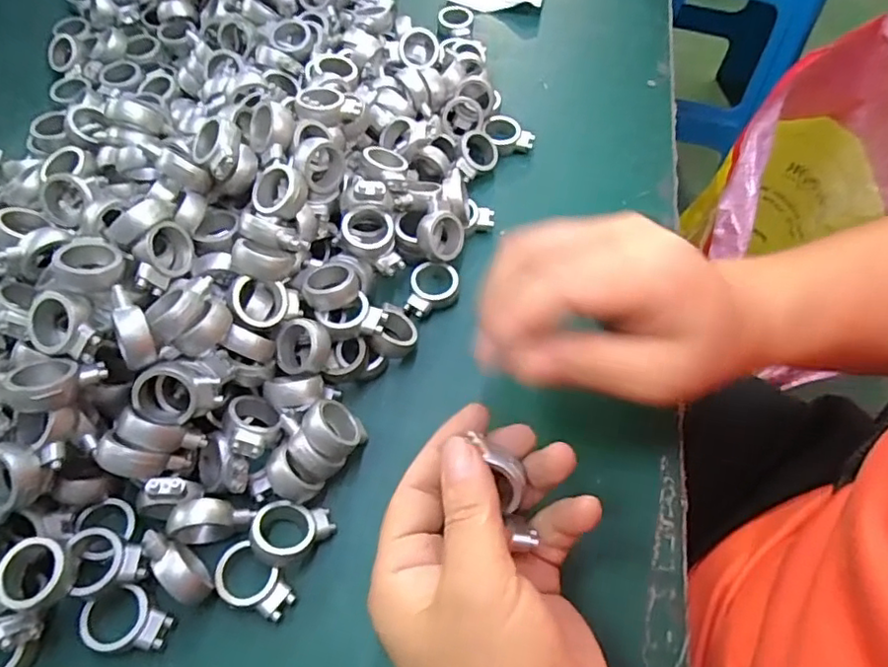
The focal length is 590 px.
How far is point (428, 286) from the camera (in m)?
0.307
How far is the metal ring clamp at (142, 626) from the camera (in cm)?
23.2
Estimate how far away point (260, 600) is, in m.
0.235
